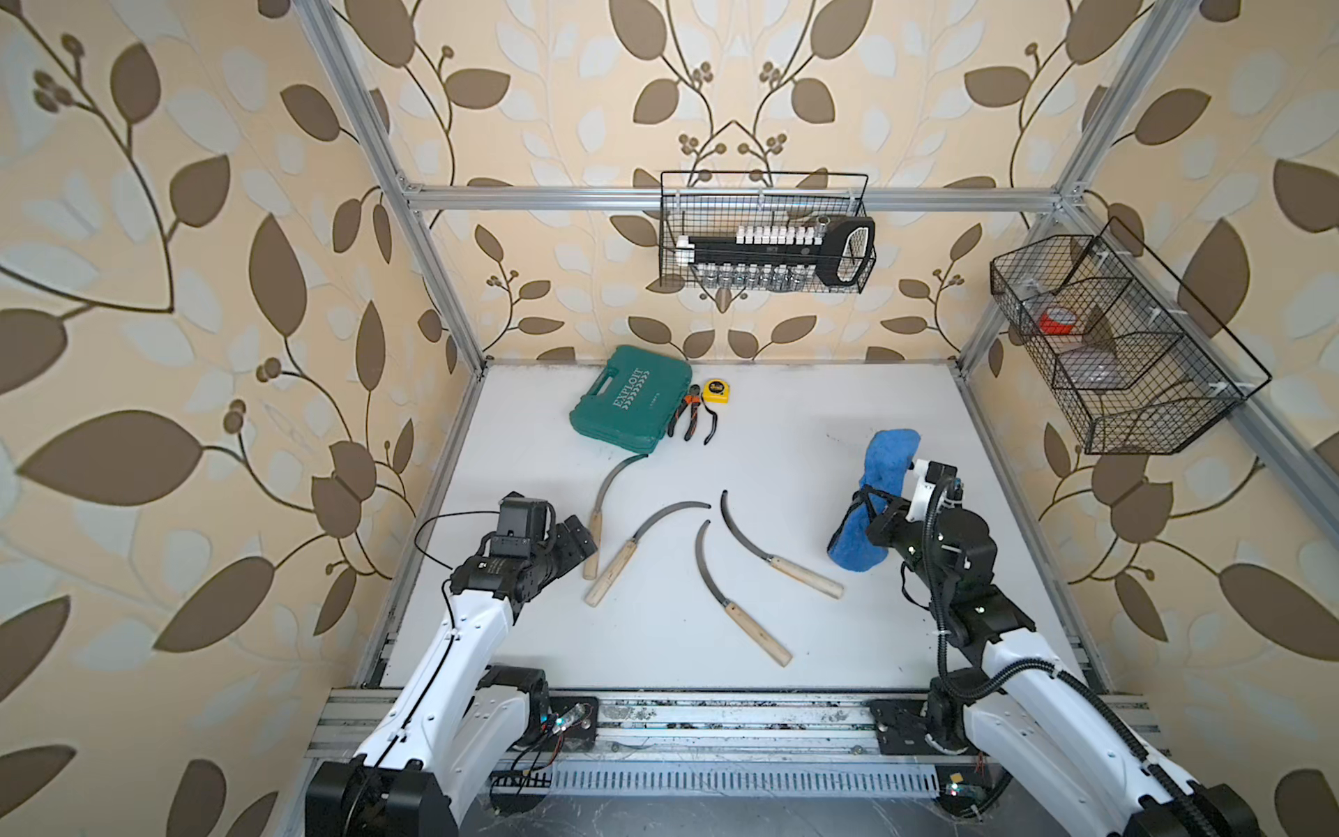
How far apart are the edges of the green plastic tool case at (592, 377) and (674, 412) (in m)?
0.22
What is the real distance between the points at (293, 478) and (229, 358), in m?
0.19
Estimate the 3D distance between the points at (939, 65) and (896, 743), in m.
1.01
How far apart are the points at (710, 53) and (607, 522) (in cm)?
80.2
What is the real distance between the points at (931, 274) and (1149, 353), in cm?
43.0
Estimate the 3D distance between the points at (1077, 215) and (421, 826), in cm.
119.3
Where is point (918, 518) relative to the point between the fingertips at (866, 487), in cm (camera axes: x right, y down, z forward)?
4.1, 3.1, -9.6
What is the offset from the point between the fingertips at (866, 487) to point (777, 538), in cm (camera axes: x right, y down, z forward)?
-12.2, 11.0, 11.8
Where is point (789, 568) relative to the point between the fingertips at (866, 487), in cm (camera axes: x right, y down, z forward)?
-10.7, 15.5, 8.3
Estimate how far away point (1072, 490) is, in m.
0.94
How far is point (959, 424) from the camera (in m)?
1.13
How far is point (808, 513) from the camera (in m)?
0.97
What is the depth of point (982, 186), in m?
0.93
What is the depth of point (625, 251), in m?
1.03
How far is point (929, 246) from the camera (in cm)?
102.7
